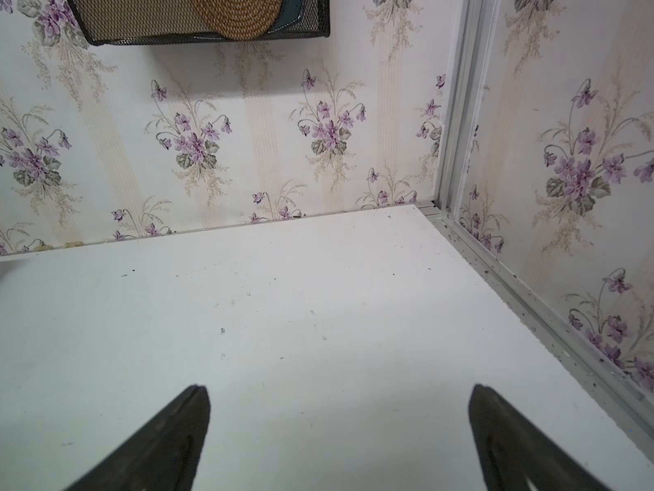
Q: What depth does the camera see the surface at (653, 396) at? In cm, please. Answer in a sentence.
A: The depth is 25.3 cm.
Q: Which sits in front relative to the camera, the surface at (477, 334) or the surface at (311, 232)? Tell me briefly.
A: The surface at (477, 334), by the look of it.
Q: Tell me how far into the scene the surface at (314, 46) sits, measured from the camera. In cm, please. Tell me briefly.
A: Roughly 40.7 cm from the viewpoint.
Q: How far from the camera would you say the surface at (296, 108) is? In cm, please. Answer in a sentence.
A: The depth is 44.6 cm.
